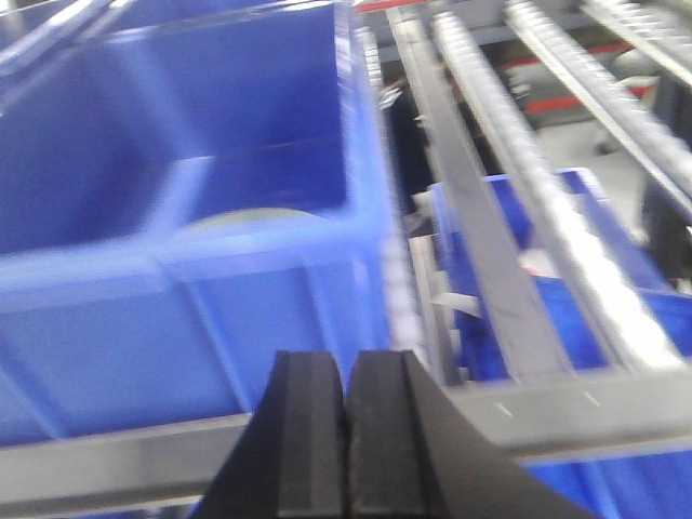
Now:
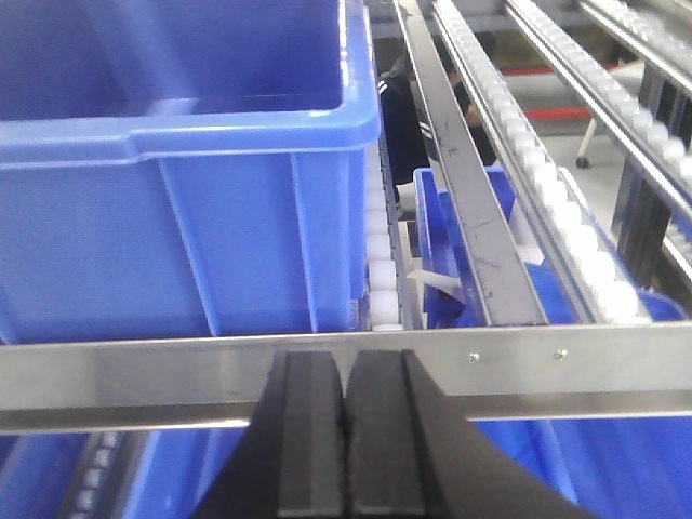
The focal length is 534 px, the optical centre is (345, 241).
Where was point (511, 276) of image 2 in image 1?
[531, 325]
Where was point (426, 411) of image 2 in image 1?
on the gripper
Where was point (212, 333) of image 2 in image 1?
[243, 409]
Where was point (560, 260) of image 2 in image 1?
[580, 293]
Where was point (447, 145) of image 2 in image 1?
[455, 183]
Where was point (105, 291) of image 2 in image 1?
[142, 385]
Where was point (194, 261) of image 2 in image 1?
[221, 355]
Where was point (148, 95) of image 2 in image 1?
[166, 157]
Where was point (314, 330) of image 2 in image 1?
hidden
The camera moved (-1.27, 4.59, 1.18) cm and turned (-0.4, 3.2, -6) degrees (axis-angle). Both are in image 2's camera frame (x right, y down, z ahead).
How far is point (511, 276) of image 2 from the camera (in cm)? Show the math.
Same point in image 1: (531, 325)
Lens distortion: small
Without the rotation = (531, 325) rotated by (0.4, -3.2, 6) degrees = (489, 337)
Shift in y = 337 − 276 = 61 px
Pixels from centre = 337 − 241 = 96 px
Depth = (focal length × move down − pixels from centre × move ahead) / shift = (534 × 4.59 − 96 × 1.18) / 61 = (2451.06 − 113.28) / 61 = 2337.78 / 61 = 38.3 cm
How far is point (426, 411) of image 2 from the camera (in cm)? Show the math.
Same point in image 1: it moves with the camera, so can't triangulate
Depth ≈ 9.0 cm
